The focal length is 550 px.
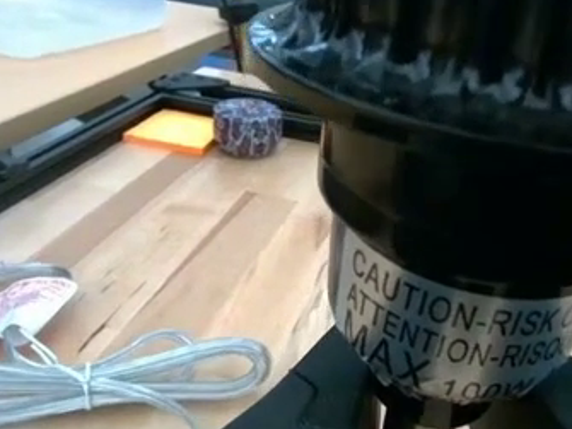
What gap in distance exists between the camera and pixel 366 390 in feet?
0.231

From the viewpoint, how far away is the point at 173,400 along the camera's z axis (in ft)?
0.775

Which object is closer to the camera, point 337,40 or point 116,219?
point 337,40

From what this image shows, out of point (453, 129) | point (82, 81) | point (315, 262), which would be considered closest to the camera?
point (453, 129)

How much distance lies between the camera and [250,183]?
40.0 cm

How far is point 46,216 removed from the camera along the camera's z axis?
1.147 ft

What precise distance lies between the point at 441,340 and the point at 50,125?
1.376 ft

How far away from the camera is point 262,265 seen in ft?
1.040

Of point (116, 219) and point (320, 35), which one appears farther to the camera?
point (116, 219)

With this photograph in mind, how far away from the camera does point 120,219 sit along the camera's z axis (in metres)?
0.350

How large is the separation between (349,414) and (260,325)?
0.217 metres

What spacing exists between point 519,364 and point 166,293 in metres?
0.247

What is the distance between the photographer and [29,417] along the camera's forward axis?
230mm

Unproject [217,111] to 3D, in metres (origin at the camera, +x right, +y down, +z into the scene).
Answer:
(-0.051, -0.080, 0.451)

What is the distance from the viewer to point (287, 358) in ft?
0.849

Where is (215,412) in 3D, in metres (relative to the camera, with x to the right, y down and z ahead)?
(-0.028, 0.082, 0.234)

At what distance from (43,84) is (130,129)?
0.071 meters

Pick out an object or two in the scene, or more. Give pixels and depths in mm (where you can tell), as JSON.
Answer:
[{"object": "coiled grey cord", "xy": [96, 385]}, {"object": "black ribbed socket", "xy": [523, 180], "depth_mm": 49}]
